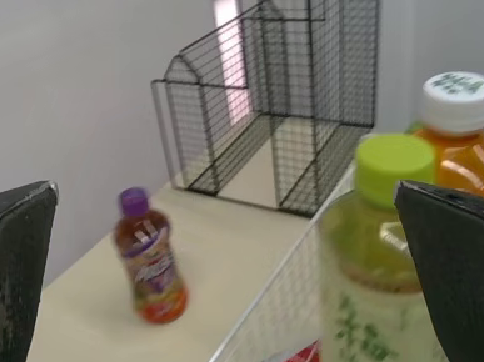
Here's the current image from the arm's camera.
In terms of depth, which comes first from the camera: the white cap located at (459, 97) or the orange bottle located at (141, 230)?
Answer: the white cap
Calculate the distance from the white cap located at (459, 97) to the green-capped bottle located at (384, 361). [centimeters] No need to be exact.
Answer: approx. 12 cm
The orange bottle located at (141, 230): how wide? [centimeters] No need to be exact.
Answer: approx. 5 cm
